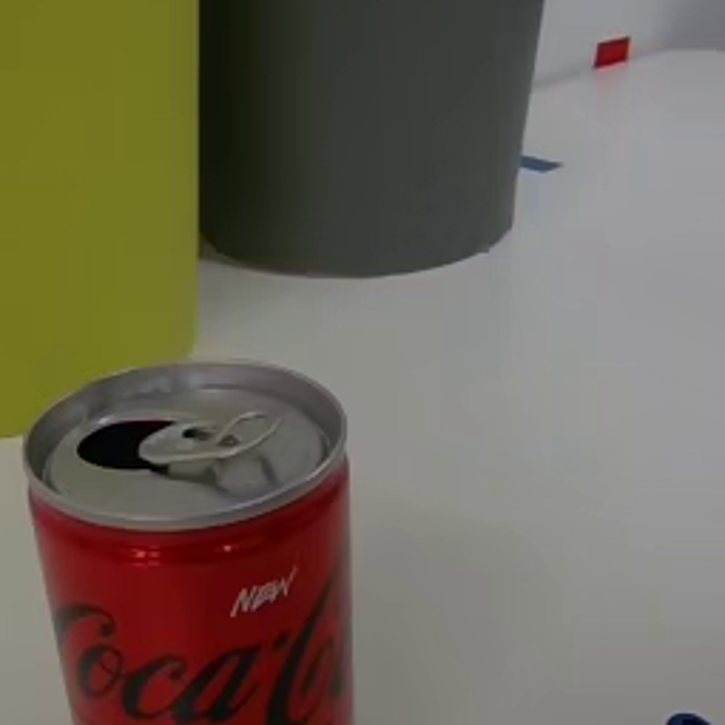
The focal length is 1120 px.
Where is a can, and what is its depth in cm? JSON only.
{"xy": [197, 655], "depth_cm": 17.0}
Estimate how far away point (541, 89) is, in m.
0.792
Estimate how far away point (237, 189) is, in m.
0.513
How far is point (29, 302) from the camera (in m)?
0.378
